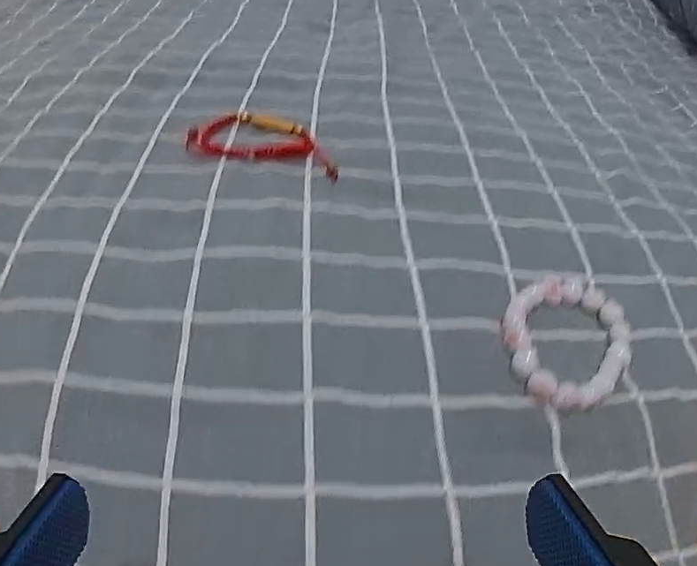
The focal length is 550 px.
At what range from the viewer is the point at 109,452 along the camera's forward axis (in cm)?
17.3

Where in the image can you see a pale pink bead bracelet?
(569, 344)

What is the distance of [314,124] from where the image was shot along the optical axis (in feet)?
1.14

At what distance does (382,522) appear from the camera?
16.7cm

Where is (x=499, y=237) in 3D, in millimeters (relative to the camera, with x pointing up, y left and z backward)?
(25, -79, -275)

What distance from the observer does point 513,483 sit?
18.2 cm

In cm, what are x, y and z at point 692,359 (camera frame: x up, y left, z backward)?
(-3.5, -17.5, -23.4)

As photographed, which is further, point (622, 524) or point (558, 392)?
point (558, 392)

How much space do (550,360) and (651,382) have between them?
54 mm

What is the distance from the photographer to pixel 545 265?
0.868 feet

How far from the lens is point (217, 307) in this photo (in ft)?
0.73

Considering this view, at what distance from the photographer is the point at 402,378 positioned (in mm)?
208

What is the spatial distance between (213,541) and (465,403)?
10.7 cm

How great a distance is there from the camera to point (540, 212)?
297 millimetres

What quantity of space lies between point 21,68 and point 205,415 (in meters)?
0.41

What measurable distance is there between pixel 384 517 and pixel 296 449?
0.04 meters

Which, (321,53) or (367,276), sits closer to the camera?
(367,276)

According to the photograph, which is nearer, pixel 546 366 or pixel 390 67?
pixel 546 366
